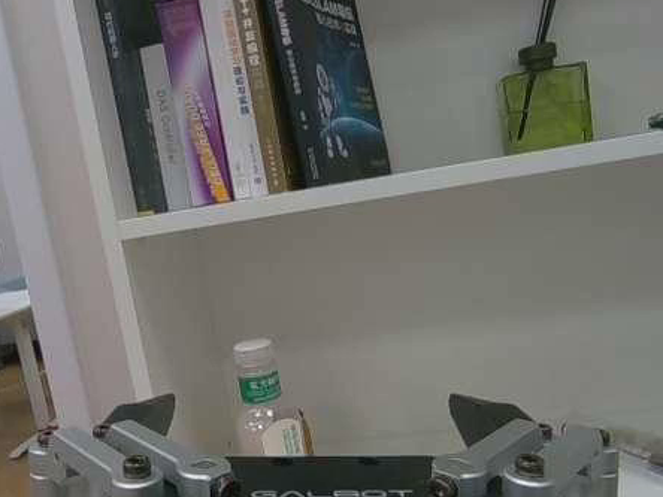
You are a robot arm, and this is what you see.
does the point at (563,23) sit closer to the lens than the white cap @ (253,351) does no
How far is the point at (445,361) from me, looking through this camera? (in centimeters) Looks like 77.8cm.
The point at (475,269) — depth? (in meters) Around 0.761m.
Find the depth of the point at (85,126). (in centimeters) That's 47.6cm.
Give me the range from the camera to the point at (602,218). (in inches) Maybe 29.4in.
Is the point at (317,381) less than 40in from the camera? yes
